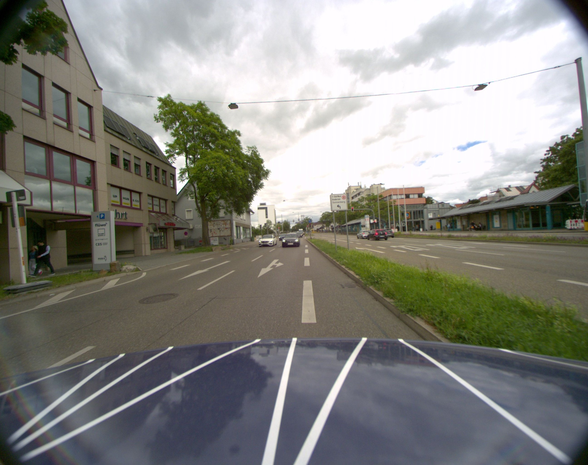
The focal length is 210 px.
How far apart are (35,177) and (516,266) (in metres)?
20.2

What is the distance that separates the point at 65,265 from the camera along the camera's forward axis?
13236mm

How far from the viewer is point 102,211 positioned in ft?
40.8

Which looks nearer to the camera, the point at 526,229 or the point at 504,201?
the point at 526,229

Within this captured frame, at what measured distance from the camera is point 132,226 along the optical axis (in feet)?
61.2

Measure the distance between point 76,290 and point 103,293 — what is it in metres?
1.22

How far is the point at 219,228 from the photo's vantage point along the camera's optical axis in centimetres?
3239

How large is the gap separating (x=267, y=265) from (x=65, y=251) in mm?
13544

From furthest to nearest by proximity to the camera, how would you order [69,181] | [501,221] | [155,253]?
[501,221] > [155,253] > [69,181]

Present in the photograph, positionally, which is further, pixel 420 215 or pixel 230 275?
pixel 420 215

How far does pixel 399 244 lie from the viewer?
56.2ft

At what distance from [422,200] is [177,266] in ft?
276

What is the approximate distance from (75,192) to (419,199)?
86.6 meters

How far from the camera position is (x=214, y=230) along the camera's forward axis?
32.4m

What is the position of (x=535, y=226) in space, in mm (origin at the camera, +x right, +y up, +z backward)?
(29204, 997, -25141)

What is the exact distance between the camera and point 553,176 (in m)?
37.6

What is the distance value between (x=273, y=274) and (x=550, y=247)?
15.5 meters

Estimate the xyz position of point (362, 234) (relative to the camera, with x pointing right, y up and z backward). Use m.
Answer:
(10.90, 0.12, -33.47)

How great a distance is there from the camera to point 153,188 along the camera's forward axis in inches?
838

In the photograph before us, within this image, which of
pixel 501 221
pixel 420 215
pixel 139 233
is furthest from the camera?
pixel 420 215

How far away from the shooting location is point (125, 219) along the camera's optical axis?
1776cm

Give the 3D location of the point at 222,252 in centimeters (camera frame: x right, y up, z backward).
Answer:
(-699, -173, -1993)

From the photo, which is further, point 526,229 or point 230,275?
point 526,229
